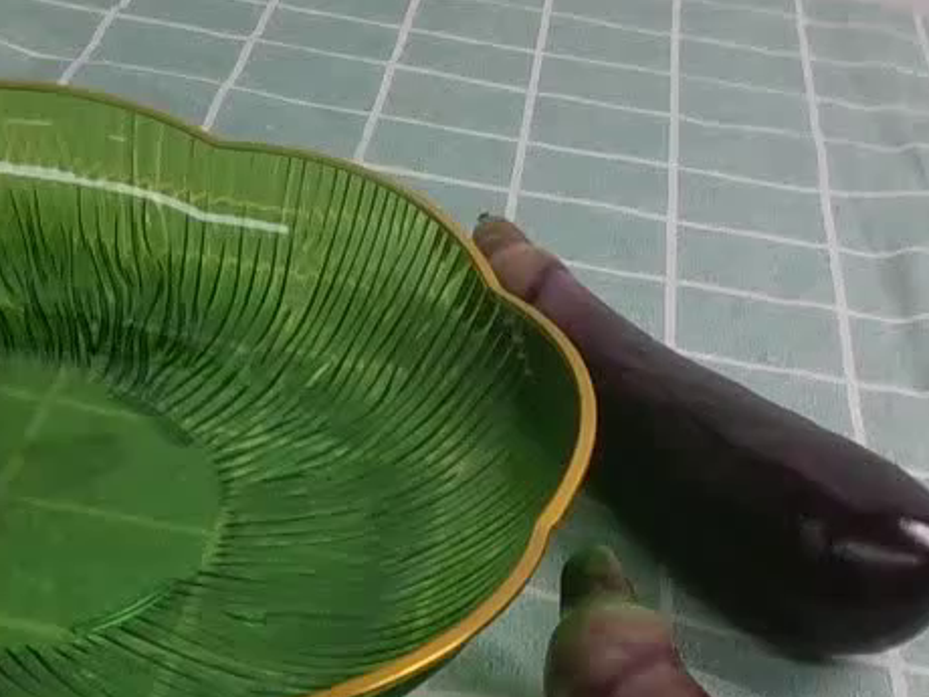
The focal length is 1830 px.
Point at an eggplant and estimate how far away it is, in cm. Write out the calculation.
Position in the image: (792, 524)
Opposite edges: (638, 531), (732, 381)
Span in pixels = √((732 - 638)² + (531 - 381)²) = 177 px
Actual span ≈ 3.8 cm
Distance from the camera = focal length × actual span / span in pixels = 1830 × 3.8 / 177 = 39.3 cm
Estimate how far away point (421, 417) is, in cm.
41.0
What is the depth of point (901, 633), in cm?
36.0
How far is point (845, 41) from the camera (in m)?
0.689
